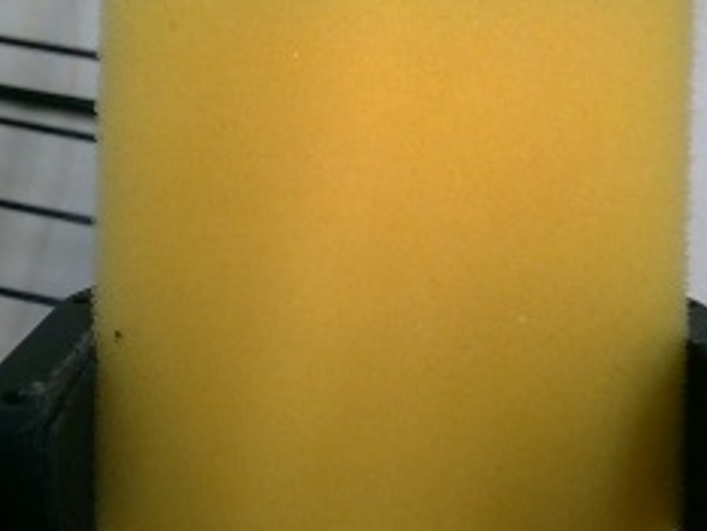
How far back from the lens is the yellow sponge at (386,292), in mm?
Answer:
74 mm
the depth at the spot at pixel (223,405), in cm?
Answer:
7.4 cm
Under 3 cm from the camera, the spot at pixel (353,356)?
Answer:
no
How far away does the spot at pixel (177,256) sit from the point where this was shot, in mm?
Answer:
72 mm
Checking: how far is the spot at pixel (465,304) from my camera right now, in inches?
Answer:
2.9 in
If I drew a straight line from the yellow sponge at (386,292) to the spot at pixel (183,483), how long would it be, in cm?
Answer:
3.2 cm
